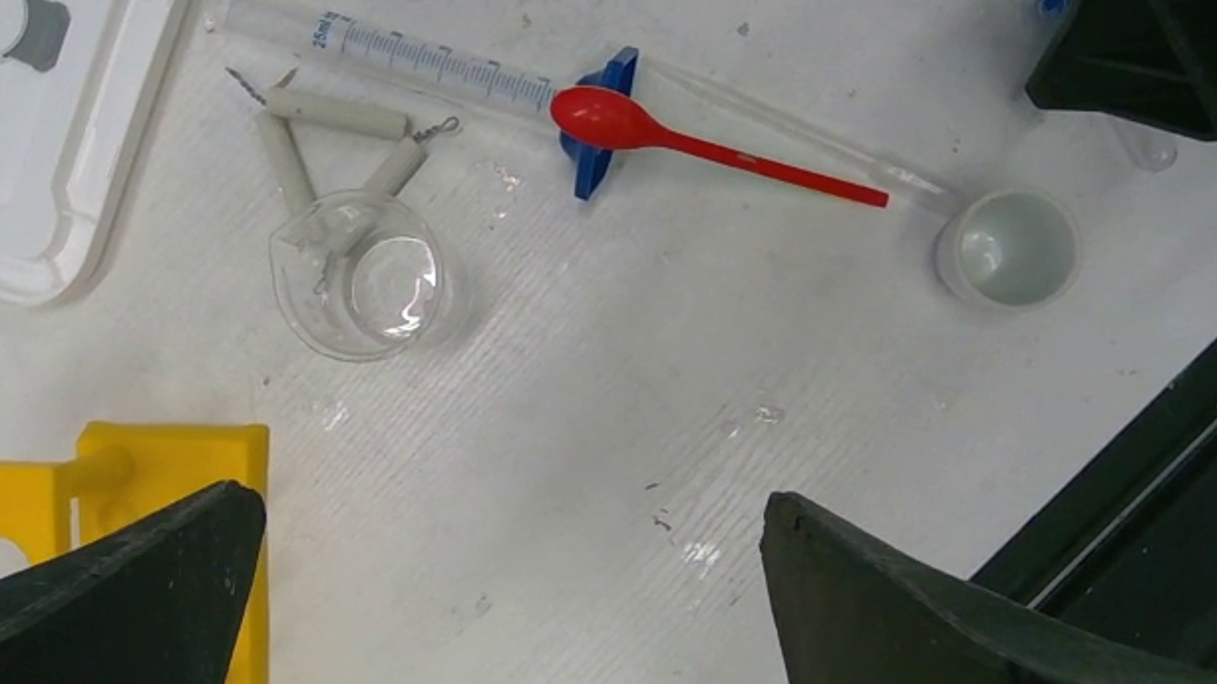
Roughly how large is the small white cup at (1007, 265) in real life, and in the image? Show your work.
True size ≈ 4.5 cm
Opposite edges: (1007, 189), (1007, 309)
Apparent size = 309 − 189 = 120 px
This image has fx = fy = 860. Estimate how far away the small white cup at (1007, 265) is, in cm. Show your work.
Depth = focal length × true size ÷ apparent size = 860 × 4.5 ÷ 120 = 32.2 cm
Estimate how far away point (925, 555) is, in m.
0.35
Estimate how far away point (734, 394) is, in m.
0.35
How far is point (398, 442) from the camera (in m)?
0.36
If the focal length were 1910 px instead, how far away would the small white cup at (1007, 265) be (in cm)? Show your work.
Depth = focal length × true size ÷ apparent size = 1910 × 4.5 ÷ 120 = 71.6 cm
